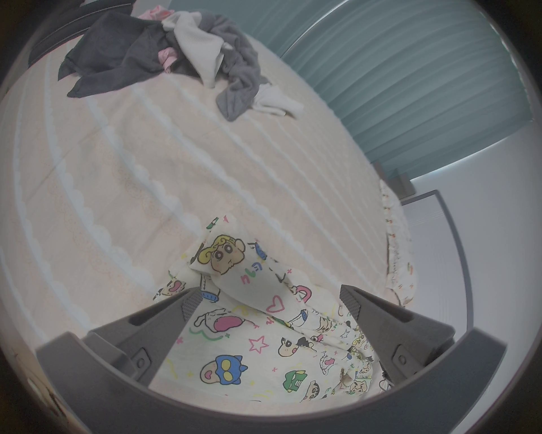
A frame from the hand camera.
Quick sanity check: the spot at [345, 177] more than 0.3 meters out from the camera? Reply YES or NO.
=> YES.
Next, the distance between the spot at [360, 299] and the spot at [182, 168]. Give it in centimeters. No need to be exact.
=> 21 centimeters.
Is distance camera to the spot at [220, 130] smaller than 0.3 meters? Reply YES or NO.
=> YES.
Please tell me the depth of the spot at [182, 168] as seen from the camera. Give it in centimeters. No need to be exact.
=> 16 centimeters.
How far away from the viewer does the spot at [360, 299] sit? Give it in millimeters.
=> 67 millimeters.
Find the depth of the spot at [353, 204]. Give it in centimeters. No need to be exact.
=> 44 centimeters.
